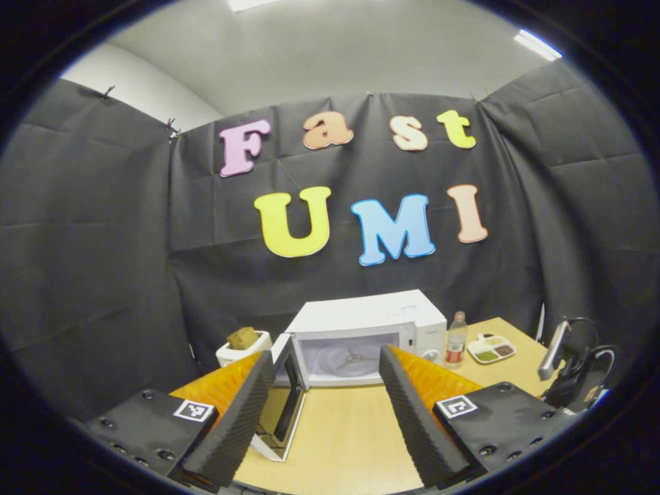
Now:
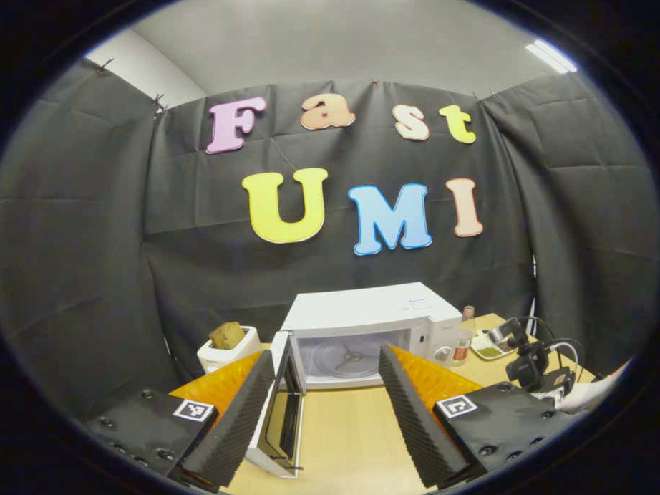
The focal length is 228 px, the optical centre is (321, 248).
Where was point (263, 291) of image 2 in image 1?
[278, 301]
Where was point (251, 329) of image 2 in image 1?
[264, 334]
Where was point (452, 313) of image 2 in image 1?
[437, 318]
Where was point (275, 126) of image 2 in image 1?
[280, 147]
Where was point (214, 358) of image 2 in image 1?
[230, 357]
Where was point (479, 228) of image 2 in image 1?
[483, 233]
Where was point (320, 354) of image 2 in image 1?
[325, 355]
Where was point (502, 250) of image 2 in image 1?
[508, 254]
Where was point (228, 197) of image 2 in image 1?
[243, 216]
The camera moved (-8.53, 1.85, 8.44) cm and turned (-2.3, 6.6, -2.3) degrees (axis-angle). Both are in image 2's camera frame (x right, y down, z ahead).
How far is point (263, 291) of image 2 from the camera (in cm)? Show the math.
In image 1: (278, 301)
Lens distortion: too large to triangulate
Estimated depth: about 89.6 cm
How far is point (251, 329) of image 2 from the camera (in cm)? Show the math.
In image 1: (264, 334)
Lens distortion: too large to triangulate
Estimated depth: about 70.6 cm
